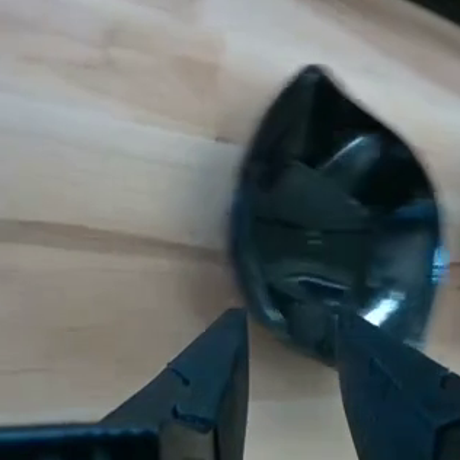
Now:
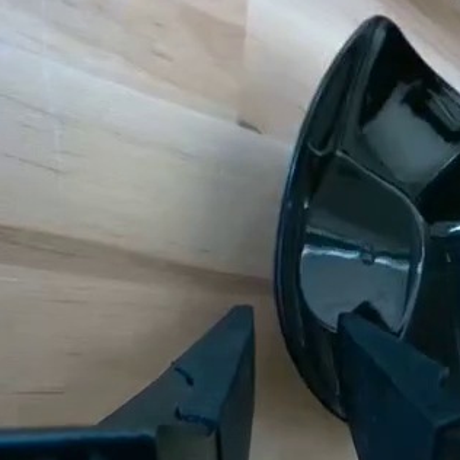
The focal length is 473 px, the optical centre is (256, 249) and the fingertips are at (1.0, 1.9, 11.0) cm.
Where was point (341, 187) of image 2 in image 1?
[290, 187]
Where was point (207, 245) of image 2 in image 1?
[191, 228]
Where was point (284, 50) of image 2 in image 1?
[253, 79]
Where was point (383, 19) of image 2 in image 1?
[316, 67]
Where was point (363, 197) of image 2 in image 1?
[307, 193]
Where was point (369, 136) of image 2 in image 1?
[308, 152]
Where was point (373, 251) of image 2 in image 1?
[316, 229]
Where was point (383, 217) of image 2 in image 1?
[324, 205]
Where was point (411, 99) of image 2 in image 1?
[341, 124]
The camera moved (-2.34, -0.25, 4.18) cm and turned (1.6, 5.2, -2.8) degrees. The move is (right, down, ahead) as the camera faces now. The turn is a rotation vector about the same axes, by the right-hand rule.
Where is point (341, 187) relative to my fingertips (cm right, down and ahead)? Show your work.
Same point in image 1: (290, 187)
Lens distortion: small
With the camera's turn undone = (290, 187) rotated by (-1.6, -5.2, 2.8) degrees = (250, 201)
Disparity in x = 250 − 341 = -91 px
Pixels from centre = 250 − 256 = -6 px
Depth = (focal length × move right − pixels from centre × move ahead) / disparity = (473 × (-2.34) − (-6) × 4.18) / (-91) = (-1106.82 − (-25.08)) / (-91) = -1081.74 / (-91) = 11.9 cm
Right of the camera = (x − centre x) × depth / focal length = (341 − 256) × 11.9 / 473 = 2.1 cm
Down from the camera = (y − centre y) × depth / focal length = (187 − 249) × 11.9 / 473 = -1.6 cm
Offset = (right, down, depth) − fingertips = (2.1, -1.6, 11.9) − (1.0, 1.9, 11.0) = (1.1, -3.5, 0.9) cm
Between the fingers? no
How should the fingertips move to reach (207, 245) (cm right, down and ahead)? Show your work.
Same point in image 1: (191, 228)
Lens distortion: small
With the camera's turn undone = (191, 228) rotated by (-1.6, -5.2, 2.8) degrees = (147, 237)
Disparity in x = 147 − 207 = -60 px
Pixels from centre = 147 − 256 = -109 px
Depth = (focal length × move right − pixels from centre × move ahead) / disparity = (473 × (-2.34) − (-109) × 4.18) / (-60) = (-1106.82 − (-455.62)) / (-60) = -651.2 / (-60) = 10.9 cm
Right of the camera = (x − centre x) × depth / focal length = (207 − 256) × 10.9 / 473 = -1.1 cm
Down from the camera = (y − centre y) × depth / focal length = (245 − 249) × 10.9 / 473 = -0.1 cm
Offset = (right, down, depth) − fingertips = (-1.1, -0.1, 10.9) − (1.0, 1.9, 11.0) = (-2.1, -2.0, -0.1) cm
Between the fingers? no
